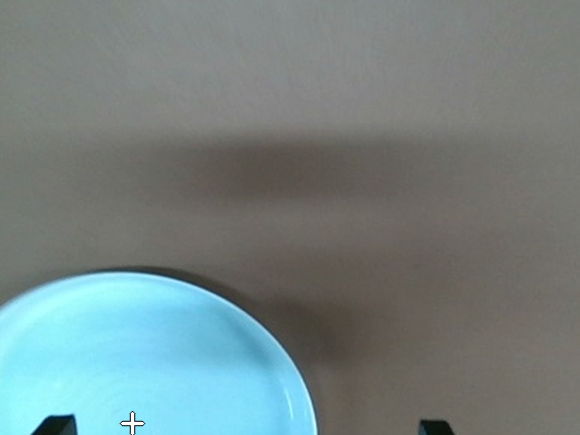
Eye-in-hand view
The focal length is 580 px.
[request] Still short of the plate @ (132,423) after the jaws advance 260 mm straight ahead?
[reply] No
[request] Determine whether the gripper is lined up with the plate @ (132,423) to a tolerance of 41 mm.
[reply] No
